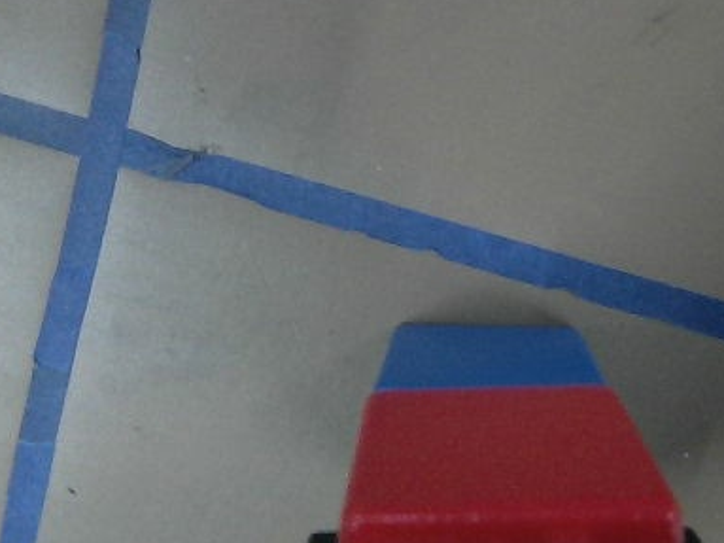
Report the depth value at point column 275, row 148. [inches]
8.7 inches

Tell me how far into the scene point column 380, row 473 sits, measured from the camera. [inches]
5.5 inches

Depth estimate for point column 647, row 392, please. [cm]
22.3 centimeters

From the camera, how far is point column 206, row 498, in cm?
24.4 centimeters

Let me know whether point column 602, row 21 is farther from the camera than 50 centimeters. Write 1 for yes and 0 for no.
0

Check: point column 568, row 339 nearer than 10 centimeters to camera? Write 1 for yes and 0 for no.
0

